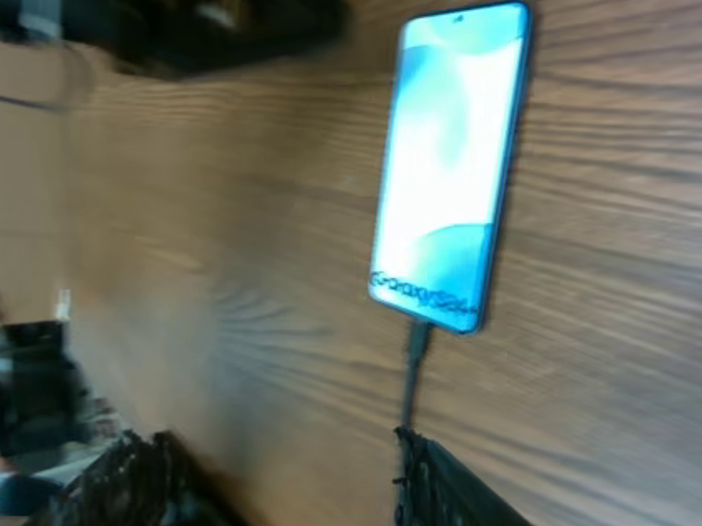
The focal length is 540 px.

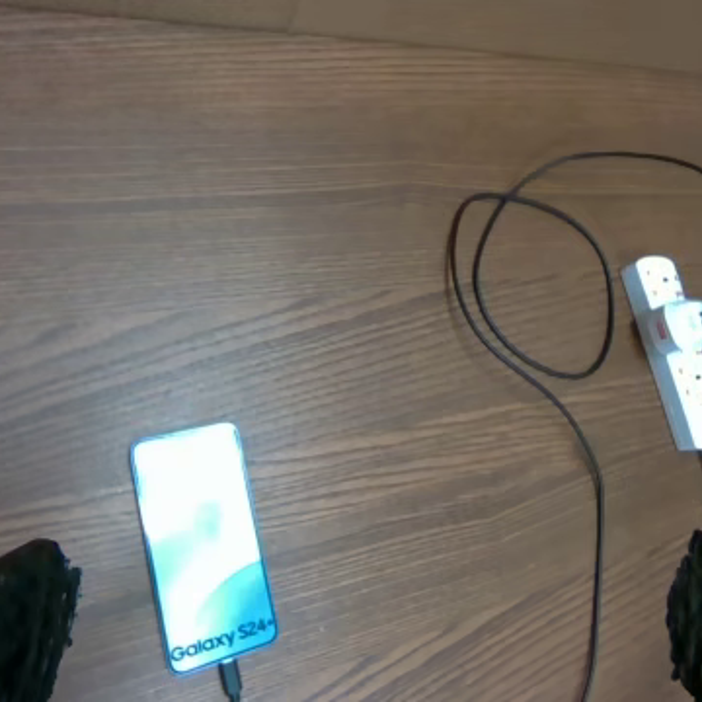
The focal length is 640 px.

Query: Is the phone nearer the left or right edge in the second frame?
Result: left
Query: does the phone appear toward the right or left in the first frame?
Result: right
